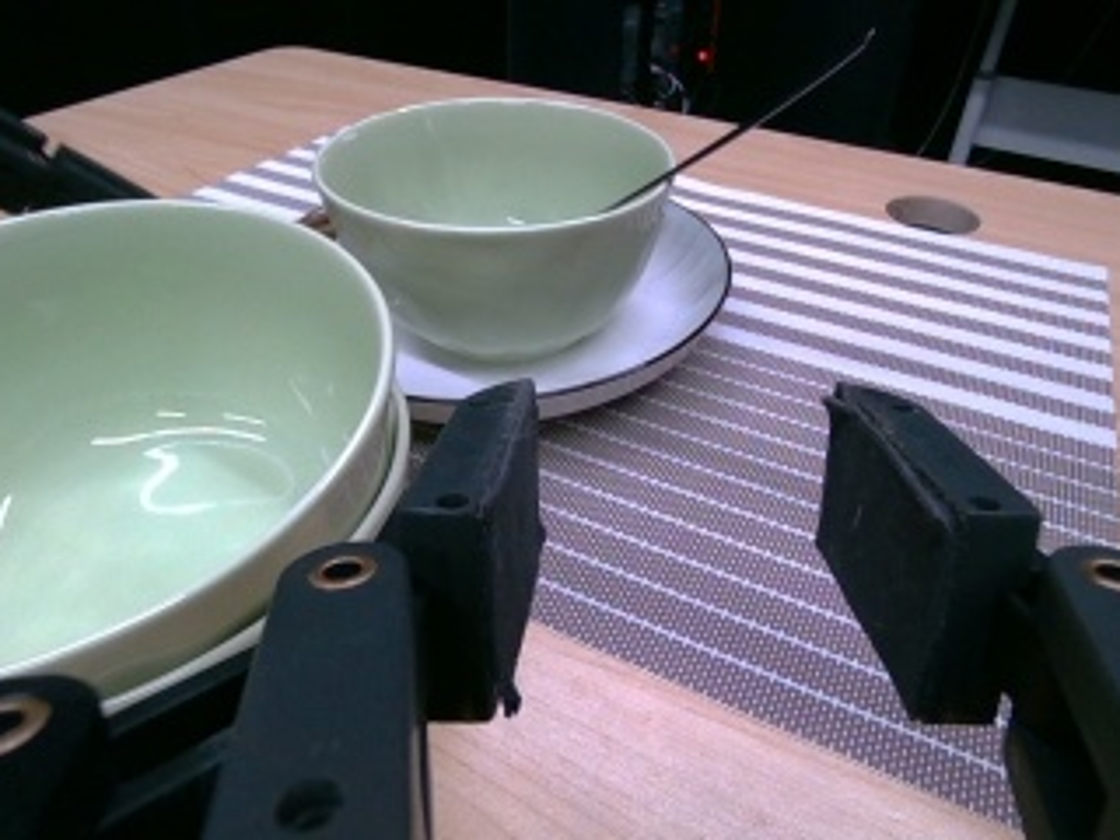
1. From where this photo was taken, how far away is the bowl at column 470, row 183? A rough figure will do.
12 inches
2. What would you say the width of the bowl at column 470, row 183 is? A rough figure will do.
4 inches
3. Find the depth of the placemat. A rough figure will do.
13 inches
